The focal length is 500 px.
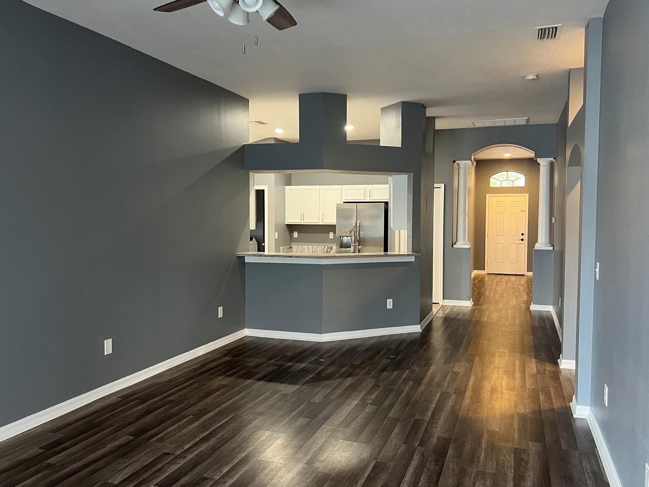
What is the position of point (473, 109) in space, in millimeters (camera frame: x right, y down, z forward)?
(1900, -1699, 6367)

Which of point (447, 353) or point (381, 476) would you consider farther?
point (447, 353)

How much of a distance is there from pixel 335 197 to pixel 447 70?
14.6ft

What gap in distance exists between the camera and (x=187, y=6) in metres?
2.63

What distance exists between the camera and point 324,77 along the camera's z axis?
197 inches

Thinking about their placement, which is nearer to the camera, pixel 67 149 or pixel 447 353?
pixel 67 149

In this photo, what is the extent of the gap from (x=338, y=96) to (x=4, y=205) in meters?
3.60

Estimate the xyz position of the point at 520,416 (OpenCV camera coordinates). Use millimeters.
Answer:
(1394, 1227, 3577)

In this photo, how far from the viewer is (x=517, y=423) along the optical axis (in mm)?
3442

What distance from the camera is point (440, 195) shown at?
7899 mm

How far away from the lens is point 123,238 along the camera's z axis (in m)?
4.14

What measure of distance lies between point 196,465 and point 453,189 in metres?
6.17

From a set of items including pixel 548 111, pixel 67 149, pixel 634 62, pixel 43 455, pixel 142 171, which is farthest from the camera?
pixel 548 111

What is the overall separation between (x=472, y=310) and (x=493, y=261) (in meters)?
5.20

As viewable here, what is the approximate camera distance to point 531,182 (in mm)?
11771

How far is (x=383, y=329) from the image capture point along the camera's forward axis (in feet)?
19.8

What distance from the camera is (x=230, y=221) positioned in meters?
5.68

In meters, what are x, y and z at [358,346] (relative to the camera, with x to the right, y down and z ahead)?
(0.37, 1.11, 5.48)

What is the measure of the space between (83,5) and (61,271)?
180 centimetres

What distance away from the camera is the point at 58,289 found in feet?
11.7

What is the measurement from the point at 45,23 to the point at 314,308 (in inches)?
143

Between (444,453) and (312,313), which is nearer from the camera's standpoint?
(444,453)

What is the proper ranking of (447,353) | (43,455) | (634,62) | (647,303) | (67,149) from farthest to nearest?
(447,353) → (67,149) → (43,455) → (634,62) → (647,303)
